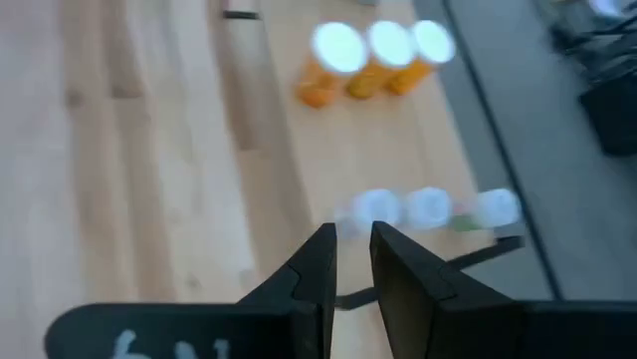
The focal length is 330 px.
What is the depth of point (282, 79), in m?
0.307
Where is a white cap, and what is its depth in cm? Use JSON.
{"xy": [339, 49], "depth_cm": 25.5}
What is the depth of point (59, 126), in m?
0.359
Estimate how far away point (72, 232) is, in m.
0.337
